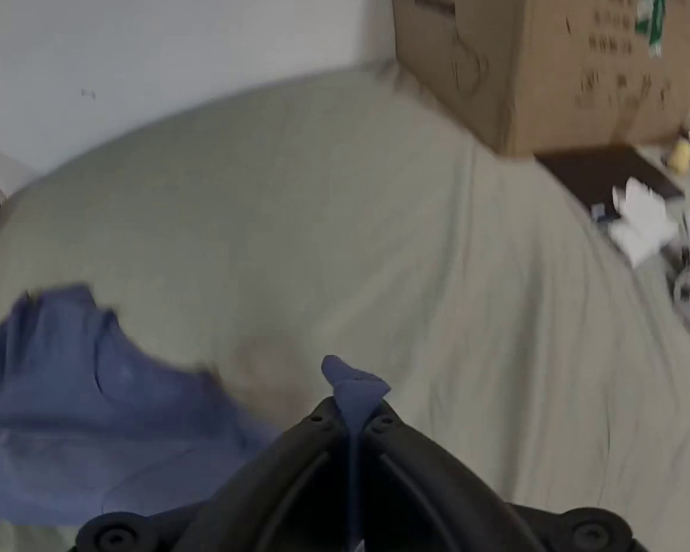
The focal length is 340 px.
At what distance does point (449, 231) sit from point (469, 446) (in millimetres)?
253

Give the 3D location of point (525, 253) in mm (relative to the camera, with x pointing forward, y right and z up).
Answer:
(365, 216, 25)

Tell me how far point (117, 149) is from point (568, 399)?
1090 mm

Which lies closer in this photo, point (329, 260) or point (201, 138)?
point (329, 260)

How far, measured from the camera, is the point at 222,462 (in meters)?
0.26

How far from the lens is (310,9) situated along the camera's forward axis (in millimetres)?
697

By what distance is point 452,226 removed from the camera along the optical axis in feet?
1.34

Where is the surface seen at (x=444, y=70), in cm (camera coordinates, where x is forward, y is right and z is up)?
(53.3, 18.5, 38.3)

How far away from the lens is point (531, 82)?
366mm

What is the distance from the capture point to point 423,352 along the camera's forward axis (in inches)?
12.23

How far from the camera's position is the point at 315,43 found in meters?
0.78

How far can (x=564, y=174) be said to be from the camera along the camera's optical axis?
44.8 cm

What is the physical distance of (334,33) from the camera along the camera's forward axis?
76.4cm

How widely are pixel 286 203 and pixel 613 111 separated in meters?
0.58

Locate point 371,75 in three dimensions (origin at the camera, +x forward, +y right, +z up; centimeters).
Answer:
(77.0, 6.8, 51.9)

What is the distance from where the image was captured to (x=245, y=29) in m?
0.70

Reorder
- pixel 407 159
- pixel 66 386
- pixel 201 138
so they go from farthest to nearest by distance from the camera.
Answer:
pixel 201 138 → pixel 407 159 → pixel 66 386

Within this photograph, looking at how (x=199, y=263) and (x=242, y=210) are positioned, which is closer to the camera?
(x=199, y=263)

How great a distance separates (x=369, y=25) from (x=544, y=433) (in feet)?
3.26

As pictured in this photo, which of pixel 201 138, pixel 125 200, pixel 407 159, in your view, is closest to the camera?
pixel 407 159

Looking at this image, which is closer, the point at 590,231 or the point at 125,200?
the point at 590,231

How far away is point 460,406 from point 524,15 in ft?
1.47

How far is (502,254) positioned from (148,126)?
971 mm
